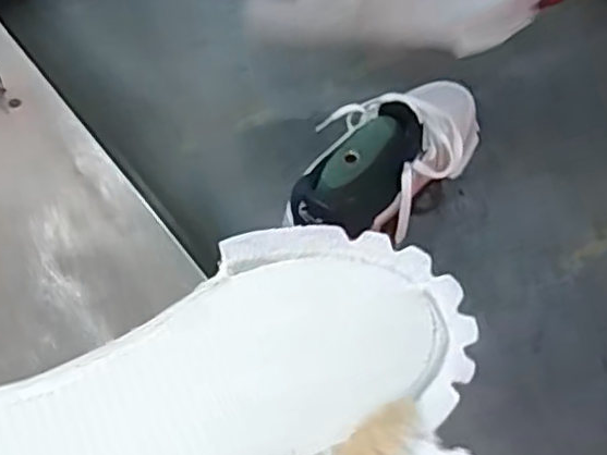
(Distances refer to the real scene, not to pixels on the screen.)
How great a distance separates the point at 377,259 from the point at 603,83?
0.668m

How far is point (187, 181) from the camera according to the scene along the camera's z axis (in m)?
0.761

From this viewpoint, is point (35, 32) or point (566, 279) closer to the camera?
point (566, 279)

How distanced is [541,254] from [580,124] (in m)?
0.235

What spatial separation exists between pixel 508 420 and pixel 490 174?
0.938 ft

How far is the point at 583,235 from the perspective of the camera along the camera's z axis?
2.420 feet

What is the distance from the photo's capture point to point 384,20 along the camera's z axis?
69.9 cm

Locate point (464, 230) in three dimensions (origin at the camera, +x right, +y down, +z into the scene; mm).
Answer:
(161, 5, 725)

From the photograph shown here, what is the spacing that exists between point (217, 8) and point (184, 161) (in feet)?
0.719

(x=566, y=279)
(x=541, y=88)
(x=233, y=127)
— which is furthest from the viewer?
(x=541, y=88)

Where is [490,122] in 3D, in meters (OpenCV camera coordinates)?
(0.208, -0.115, 0.822)

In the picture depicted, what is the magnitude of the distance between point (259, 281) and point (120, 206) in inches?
15.45

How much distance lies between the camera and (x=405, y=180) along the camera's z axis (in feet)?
2.089

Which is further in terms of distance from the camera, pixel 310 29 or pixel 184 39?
pixel 184 39

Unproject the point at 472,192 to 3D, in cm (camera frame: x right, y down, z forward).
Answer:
(17.5, -3.5, 75.5)

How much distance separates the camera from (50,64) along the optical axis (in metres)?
0.786

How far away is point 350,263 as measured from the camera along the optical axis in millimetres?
346

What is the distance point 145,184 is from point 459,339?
503 millimetres

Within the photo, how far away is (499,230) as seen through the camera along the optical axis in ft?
2.397

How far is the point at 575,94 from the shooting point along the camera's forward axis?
89.4 cm

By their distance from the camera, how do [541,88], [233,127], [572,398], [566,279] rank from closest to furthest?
[572,398] → [566,279] → [233,127] → [541,88]

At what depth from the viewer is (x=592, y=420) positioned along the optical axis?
0.608 meters

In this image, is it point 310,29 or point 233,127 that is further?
point 233,127
